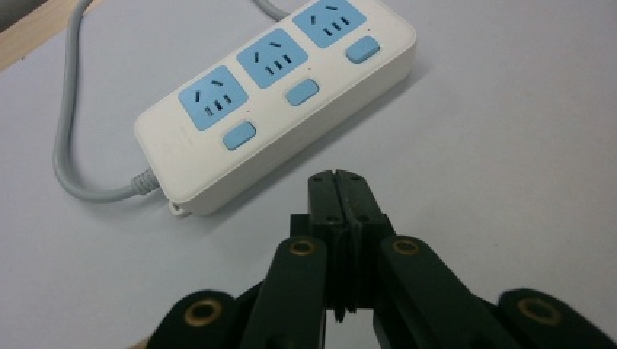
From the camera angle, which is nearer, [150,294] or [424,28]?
[150,294]

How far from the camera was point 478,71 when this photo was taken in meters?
0.196

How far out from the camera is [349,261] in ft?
0.266

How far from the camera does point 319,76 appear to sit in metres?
0.177

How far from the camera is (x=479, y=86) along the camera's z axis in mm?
192

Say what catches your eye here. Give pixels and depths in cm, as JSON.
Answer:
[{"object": "power strip", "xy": [277, 99], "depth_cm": 17.6}, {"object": "blue oval switch", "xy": [237, 135], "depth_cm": 17.2}]

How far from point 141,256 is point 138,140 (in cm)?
6.9

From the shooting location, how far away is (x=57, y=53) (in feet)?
0.895

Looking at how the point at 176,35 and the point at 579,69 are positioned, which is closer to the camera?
the point at 579,69

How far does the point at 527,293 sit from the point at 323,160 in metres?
0.139

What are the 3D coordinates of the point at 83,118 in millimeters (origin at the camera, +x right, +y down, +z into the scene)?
(-170, -43, 237)

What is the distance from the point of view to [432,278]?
0.062 m

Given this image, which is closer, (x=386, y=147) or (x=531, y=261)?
(x=531, y=261)

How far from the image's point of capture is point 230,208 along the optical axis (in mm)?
189

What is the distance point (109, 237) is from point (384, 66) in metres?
0.194

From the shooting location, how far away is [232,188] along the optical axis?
0.581ft

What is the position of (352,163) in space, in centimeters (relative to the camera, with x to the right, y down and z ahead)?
(2.6, -0.7, 18.7)

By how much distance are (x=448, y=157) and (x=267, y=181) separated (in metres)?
0.106
